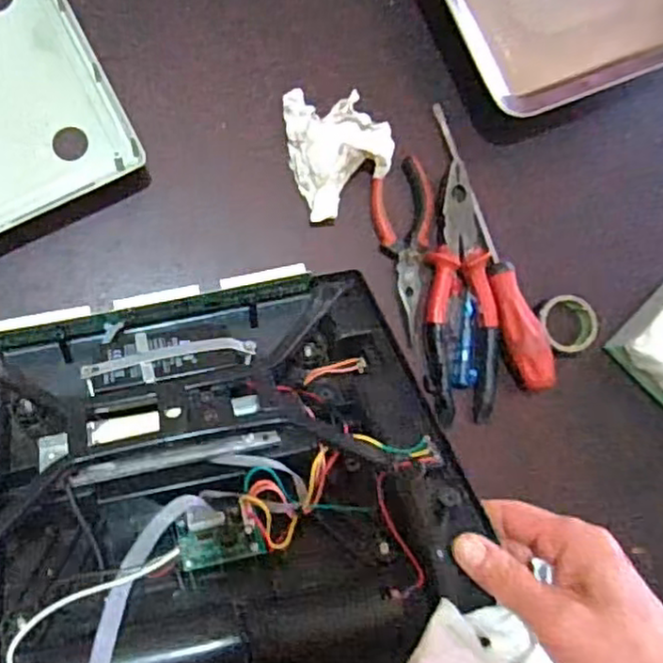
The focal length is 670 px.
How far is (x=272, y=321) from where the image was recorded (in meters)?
0.539

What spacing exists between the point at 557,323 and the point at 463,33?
9.83 inches

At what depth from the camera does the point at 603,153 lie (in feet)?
2.083

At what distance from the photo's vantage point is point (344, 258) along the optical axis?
57.4cm

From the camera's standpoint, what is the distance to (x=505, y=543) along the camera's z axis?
409 mm

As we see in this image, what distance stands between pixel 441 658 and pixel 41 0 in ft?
1.911

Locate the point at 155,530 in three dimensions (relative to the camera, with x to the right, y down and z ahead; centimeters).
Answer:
(-10.7, 11.8, 38.4)

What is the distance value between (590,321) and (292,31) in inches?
14.06

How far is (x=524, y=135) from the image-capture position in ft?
1.960

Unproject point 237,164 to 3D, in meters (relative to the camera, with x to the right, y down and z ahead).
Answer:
(-0.086, -0.143, 0.570)

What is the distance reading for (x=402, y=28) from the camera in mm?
625

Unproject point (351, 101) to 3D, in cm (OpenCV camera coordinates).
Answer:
(0.9, -18.7, 56.3)

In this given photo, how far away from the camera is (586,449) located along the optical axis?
0.602 m

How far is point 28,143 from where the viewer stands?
531 mm

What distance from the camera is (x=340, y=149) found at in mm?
559

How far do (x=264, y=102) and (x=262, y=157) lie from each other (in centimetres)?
5.1
